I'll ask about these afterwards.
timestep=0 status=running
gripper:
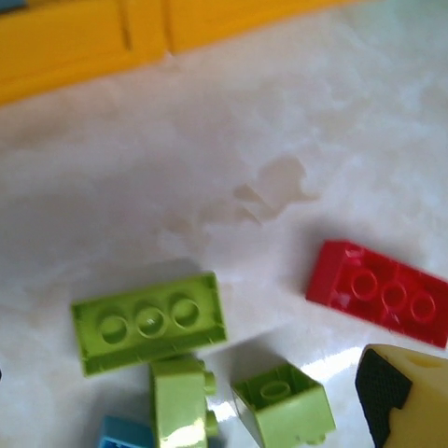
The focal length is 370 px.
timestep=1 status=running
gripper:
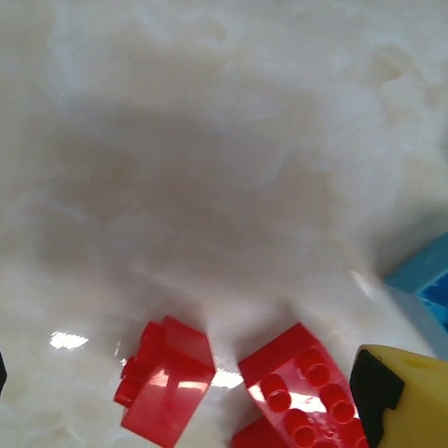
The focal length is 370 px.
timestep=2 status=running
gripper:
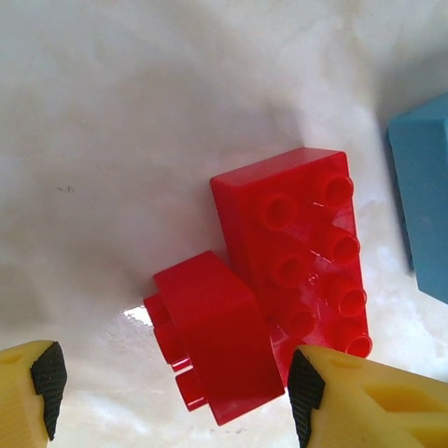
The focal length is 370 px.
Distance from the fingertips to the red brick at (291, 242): 4.2 centimetres.
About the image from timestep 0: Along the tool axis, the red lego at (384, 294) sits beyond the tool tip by 7.1 centimetres.
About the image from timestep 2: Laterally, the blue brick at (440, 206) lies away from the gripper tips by 7.6 centimetres to the right.
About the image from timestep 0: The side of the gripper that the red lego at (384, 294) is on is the right.
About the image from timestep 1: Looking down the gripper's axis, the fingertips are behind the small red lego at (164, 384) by 1.3 centimetres.
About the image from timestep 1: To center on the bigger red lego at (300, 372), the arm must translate right.
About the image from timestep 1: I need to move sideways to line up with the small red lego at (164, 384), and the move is 0.4 centimetres to the left.
